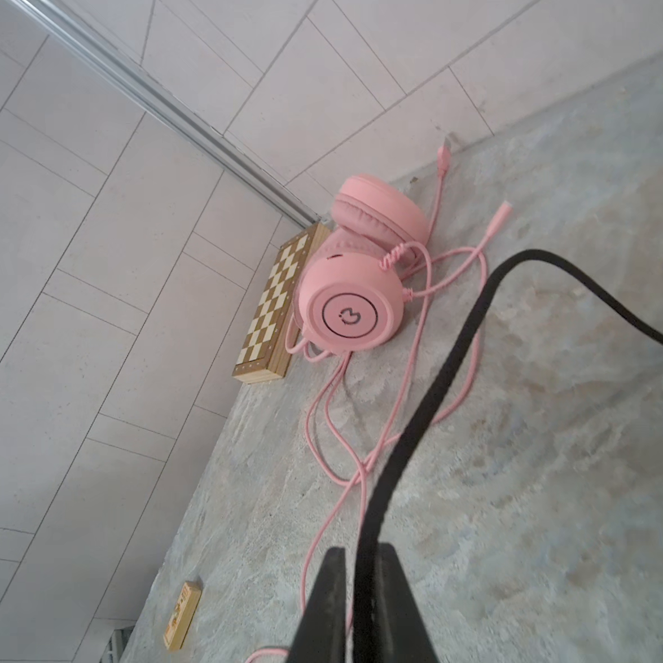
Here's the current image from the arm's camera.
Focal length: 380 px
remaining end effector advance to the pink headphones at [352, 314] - 0.27 m
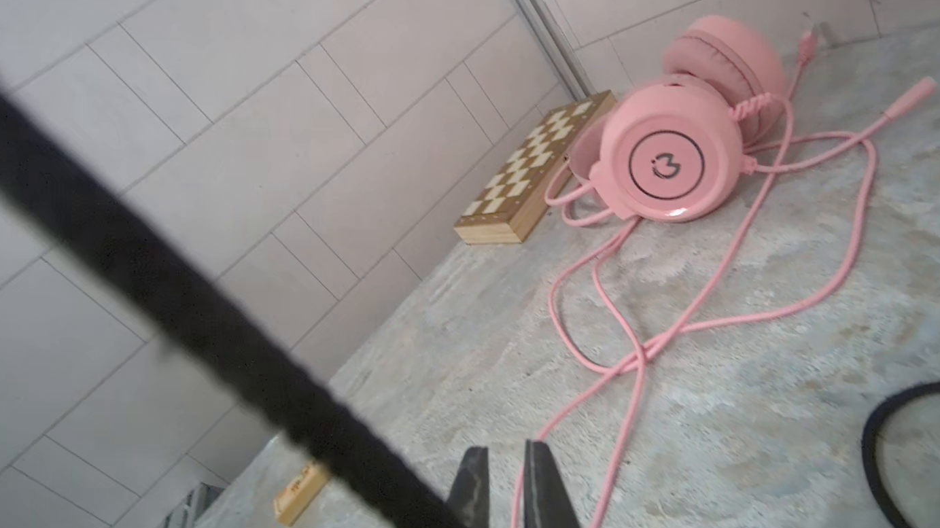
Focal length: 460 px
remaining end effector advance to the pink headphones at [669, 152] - 0.25 m
